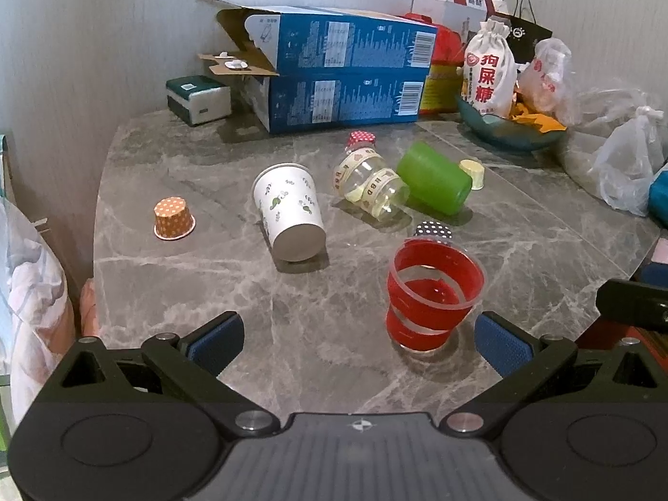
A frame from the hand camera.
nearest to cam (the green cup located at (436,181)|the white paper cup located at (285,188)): white paper cup
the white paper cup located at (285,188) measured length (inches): 4.0
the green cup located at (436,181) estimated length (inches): 3.6
